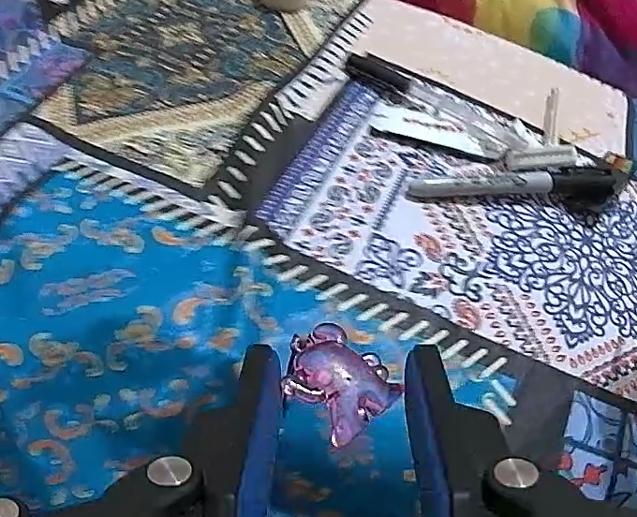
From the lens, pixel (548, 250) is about 286 mm away.
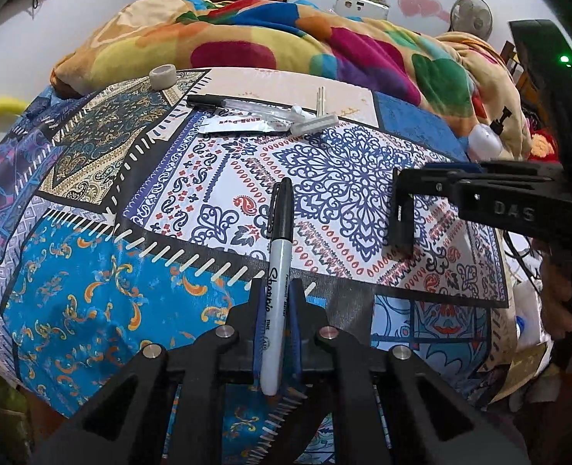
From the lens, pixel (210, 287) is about 122 mm away.
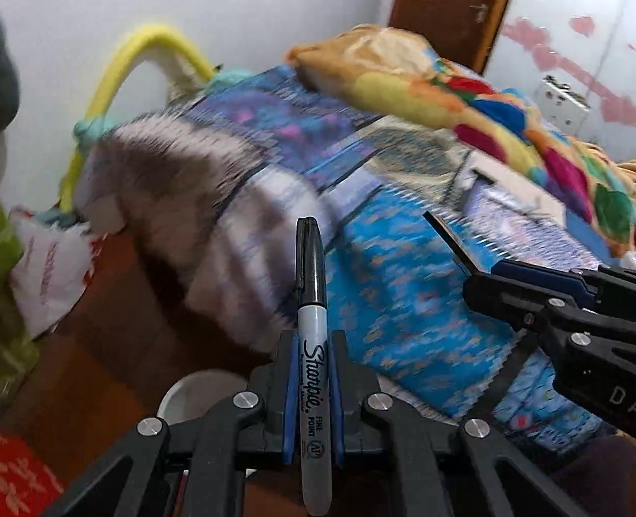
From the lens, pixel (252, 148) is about 322 mm away.
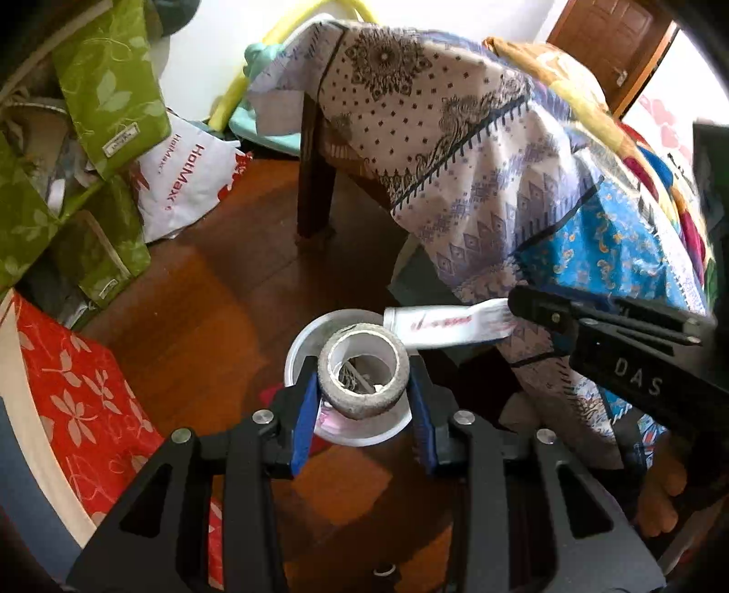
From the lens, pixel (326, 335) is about 397 mm away.
